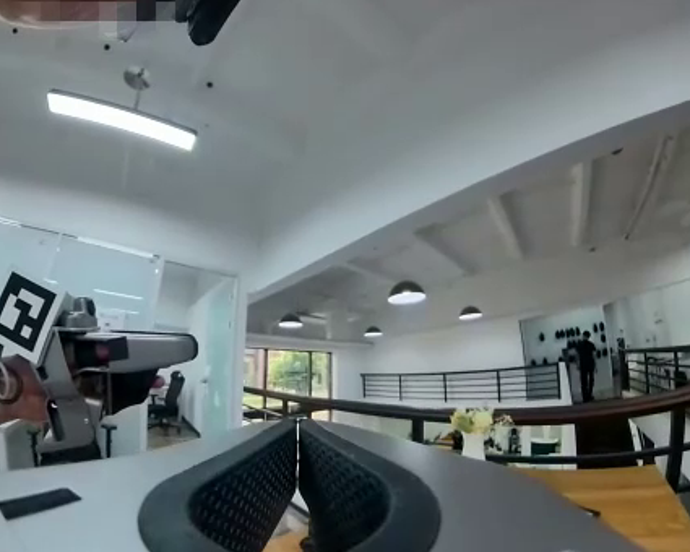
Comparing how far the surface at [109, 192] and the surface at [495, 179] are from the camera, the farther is the surface at [109, 192].
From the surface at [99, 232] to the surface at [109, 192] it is 0.56 meters.
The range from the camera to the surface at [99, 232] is 1.82 meters.
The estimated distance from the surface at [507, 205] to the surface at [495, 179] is 3.37 meters.
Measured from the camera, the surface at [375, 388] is 7.62 meters away.
